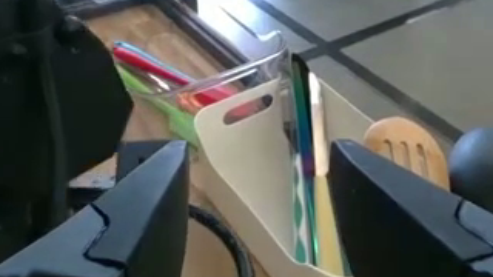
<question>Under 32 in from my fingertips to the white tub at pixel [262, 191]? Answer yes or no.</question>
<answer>yes</answer>
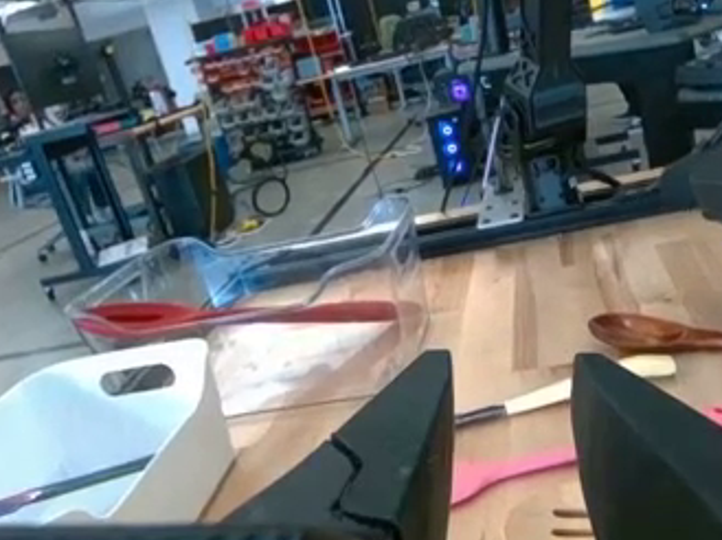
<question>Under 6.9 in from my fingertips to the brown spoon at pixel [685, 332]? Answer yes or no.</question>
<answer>no</answer>
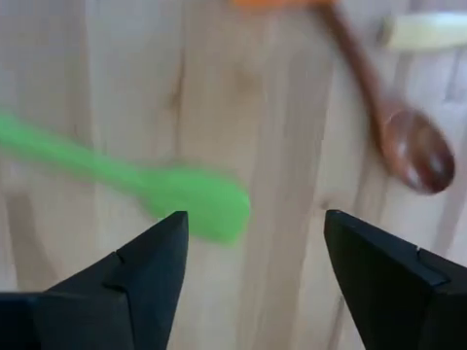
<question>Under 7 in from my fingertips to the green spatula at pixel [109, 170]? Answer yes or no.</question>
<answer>yes</answer>
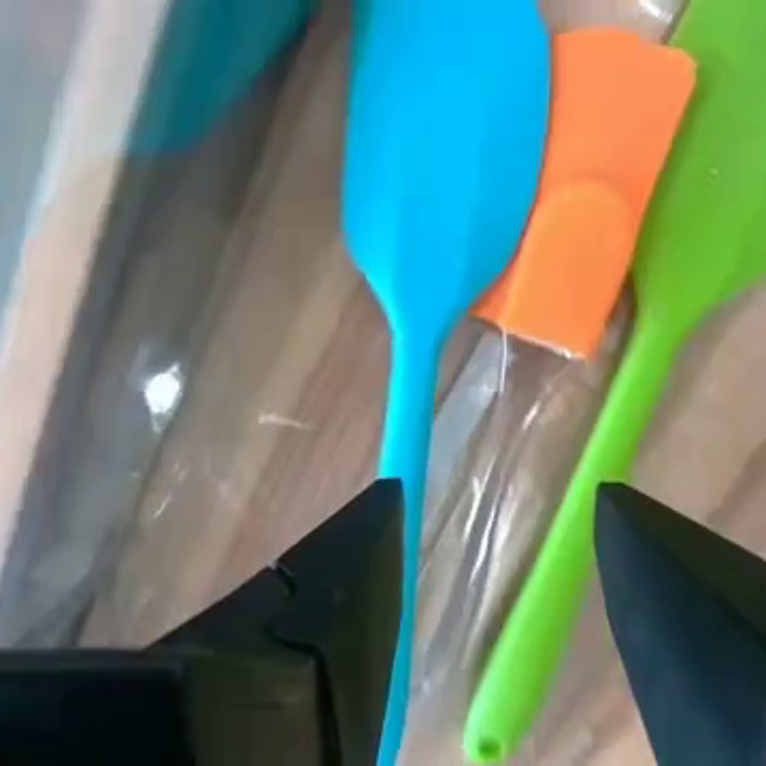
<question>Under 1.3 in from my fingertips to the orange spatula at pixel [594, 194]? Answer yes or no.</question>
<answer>no</answer>
